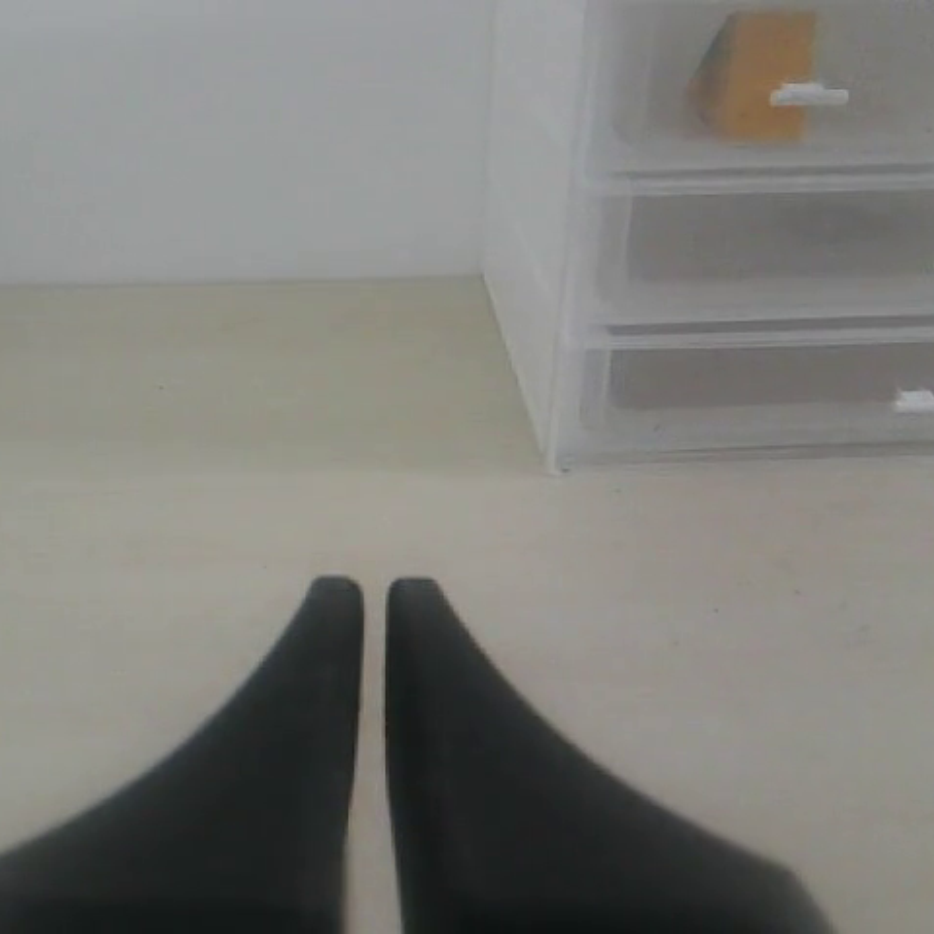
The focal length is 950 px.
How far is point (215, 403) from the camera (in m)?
0.548
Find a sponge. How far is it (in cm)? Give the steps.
Location: (759, 74)
Opposite edges: (693, 77), (812, 77)
Size in pixels = 812 - 693 = 119 px
True size: about 4.9 cm
Depth = focal length * true size / size in pixels = 950 * 4.9 / 119 = 39.1 cm
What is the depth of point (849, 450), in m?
0.488
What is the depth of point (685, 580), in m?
0.414
